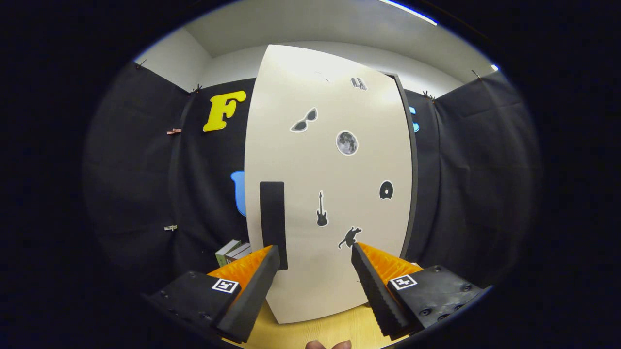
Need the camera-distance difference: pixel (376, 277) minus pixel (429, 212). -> Approximately -65.2 cm.
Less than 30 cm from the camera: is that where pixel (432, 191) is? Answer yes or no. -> No.
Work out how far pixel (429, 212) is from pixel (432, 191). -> Approximately 14.4 cm.
